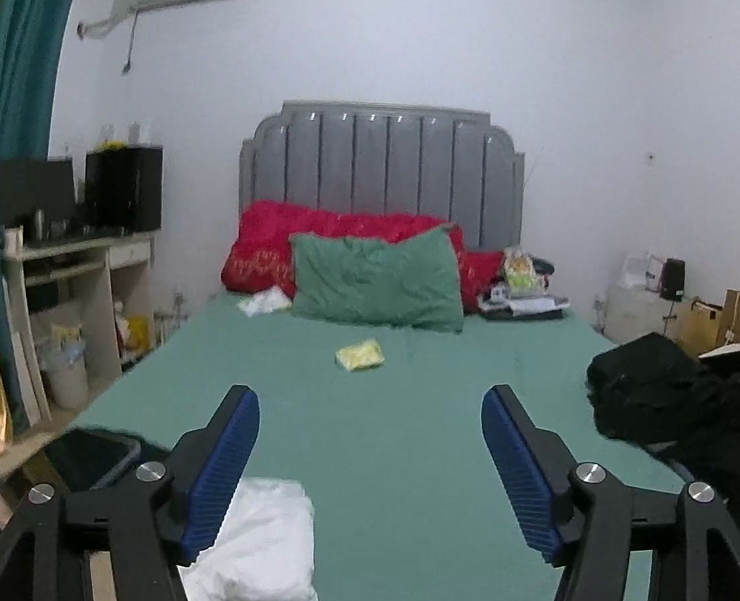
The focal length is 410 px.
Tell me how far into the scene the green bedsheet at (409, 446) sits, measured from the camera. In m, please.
0.722 metres.

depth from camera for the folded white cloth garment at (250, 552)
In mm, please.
397 millimetres.

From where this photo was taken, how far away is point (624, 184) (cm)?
209.0 centimetres.

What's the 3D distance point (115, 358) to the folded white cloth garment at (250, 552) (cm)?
172.7 centimetres.

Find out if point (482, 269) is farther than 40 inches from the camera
Yes.

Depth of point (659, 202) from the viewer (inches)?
84.9 inches.

